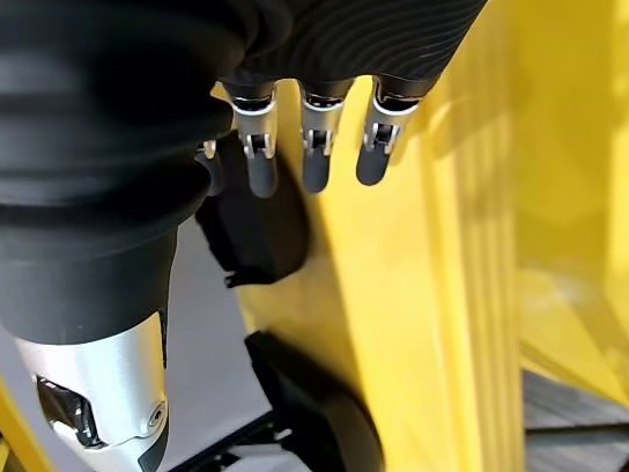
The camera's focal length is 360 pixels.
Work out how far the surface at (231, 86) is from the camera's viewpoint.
Close to 5.0in.
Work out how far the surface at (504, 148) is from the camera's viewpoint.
Close to 7.1in.
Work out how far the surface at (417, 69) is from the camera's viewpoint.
Close to 3.7in.
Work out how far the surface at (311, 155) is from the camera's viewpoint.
Close to 6.2in.
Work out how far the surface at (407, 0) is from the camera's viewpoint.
Close to 2.8in.
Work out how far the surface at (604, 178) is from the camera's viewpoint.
Close to 17.3in.
